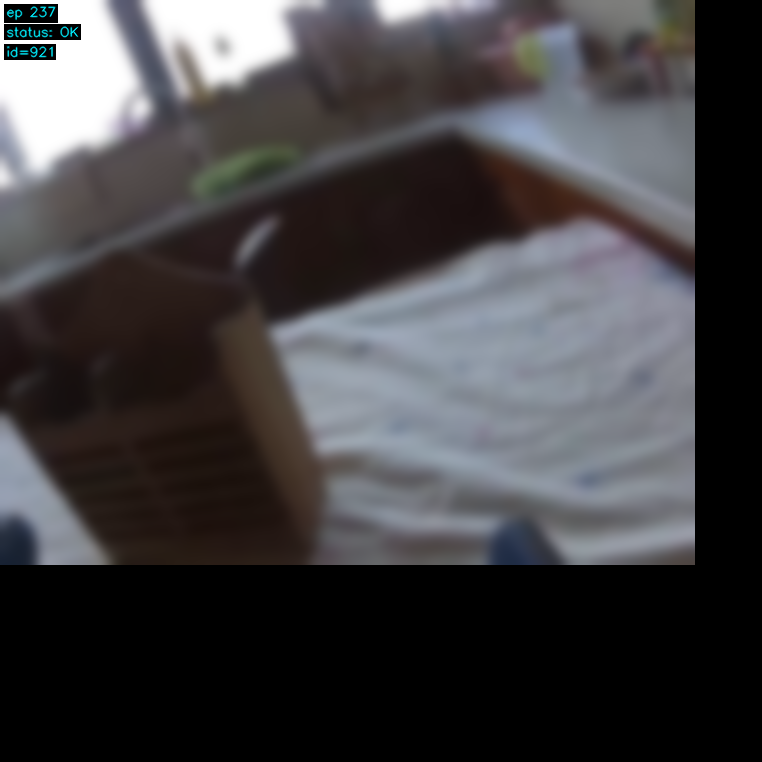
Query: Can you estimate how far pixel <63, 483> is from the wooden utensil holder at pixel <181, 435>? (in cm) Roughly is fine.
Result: 9
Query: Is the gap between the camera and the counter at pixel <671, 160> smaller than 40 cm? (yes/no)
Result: no
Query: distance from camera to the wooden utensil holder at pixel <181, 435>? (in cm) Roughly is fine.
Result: 26
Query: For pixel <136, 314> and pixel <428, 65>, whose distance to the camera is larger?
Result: pixel <428, 65>
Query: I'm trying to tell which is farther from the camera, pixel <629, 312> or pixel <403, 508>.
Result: pixel <629, 312>
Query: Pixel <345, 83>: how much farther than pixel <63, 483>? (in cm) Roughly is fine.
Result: 123
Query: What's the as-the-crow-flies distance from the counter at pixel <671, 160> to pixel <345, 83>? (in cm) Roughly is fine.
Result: 112
